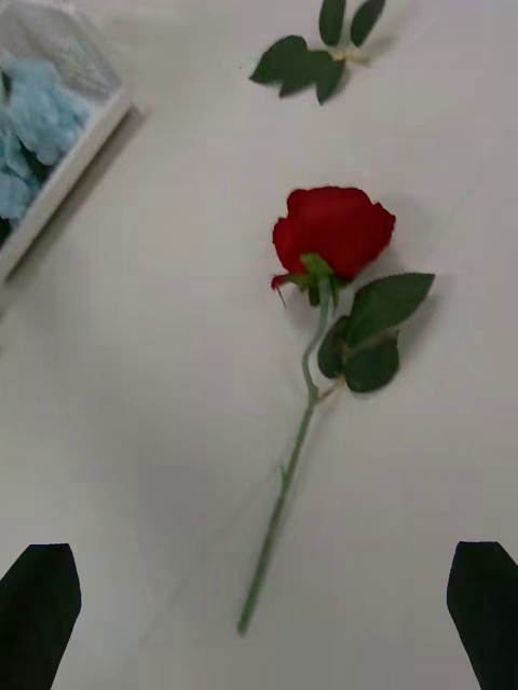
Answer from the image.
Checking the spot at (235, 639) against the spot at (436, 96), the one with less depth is the spot at (235, 639).
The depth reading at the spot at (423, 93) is 350 mm.
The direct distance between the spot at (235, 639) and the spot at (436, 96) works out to 441 mm.
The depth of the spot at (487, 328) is 272 mm.
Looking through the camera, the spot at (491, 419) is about 255 mm away.
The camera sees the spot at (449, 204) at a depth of 310 mm.
